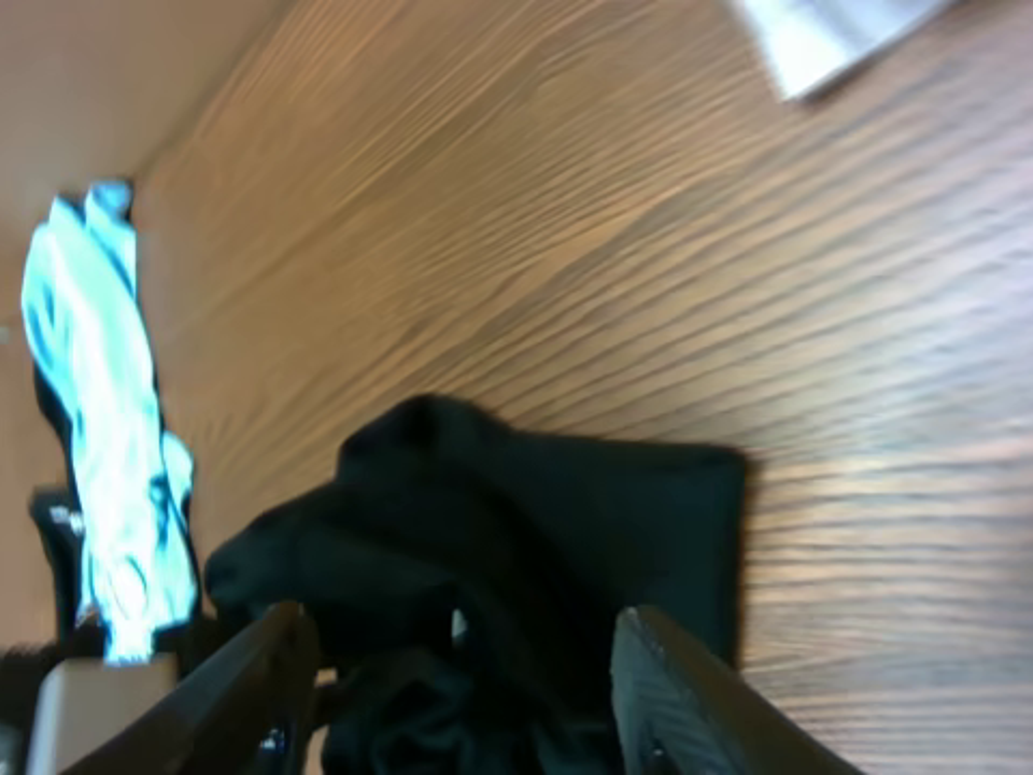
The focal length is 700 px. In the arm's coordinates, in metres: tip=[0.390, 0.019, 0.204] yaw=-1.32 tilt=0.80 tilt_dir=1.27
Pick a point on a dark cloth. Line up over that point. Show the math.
Dark cloth: pixel (528, 530)
Where the gripper would land: (850, 462)
Error right in the image ≈ -0.130 m
Error up in the image ≈ -0.044 m
Image right, in the arm's axes = (cos(yaw), sin(yaw)) = (cos(-1.32), sin(-1.32)) = (0.248, -0.969)
Image up, in the arm's axes = (-sin(yaw), cos(yaw)) = (0.969, 0.248)
Move = error right × image right + error up × image up = -0.130 × (0.248, -0.969) + (-0.044) × (0.969, 0.248) = (-0.075, 0.115) m
Goal = tip + move = (0.390, 0.019) + (-0.075, 0.115) = (0.315, 0.134) m
Length of the move = √((-0.075)² + 0.115²) = 0.137 m
Lined up to begin with (within 0.02 m)? 0.137 ≥ 0.02, so no
